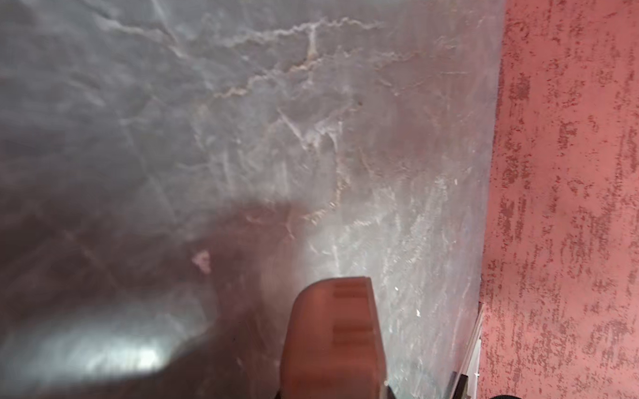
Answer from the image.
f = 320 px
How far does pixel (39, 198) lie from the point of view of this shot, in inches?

Around 2.1 inches

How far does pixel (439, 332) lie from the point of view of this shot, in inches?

Around 12.3 inches

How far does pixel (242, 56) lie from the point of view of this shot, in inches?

Around 3.4 inches

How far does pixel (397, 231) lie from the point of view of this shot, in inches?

Around 7.5 inches

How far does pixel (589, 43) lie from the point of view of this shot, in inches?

Around 19.6 inches

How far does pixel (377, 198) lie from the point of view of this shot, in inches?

Around 6.4 inches

